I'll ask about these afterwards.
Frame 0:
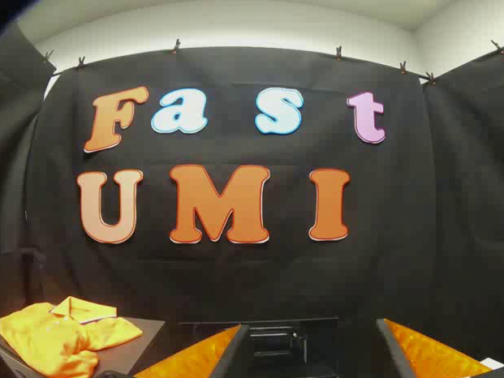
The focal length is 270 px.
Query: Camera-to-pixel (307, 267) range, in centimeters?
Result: 97.1 cm
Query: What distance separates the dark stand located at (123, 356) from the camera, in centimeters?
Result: 35.5 cm
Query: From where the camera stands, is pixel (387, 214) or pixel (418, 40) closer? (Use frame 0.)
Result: pixel (387, 214)
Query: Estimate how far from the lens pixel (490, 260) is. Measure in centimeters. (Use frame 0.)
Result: 67.0 cm
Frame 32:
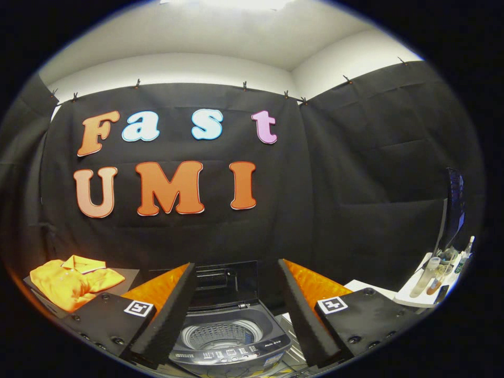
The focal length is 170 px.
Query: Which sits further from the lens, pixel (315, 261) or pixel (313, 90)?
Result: pixel (313, 90)
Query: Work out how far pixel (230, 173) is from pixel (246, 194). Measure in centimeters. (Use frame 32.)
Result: 17.3 cm
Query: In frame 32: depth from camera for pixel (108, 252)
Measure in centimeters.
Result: 69.2 cm
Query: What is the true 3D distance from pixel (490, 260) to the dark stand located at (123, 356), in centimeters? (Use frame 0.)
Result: 120.0 cm
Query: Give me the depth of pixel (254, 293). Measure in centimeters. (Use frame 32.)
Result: 53.7 cm
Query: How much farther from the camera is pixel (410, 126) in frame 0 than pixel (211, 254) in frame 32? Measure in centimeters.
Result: 20.2 cm
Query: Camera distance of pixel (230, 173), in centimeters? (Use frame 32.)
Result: 101.8 cm
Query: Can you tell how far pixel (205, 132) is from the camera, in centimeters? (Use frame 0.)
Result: 108.7 cm
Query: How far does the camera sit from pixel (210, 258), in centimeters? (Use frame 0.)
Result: 97.1 cm
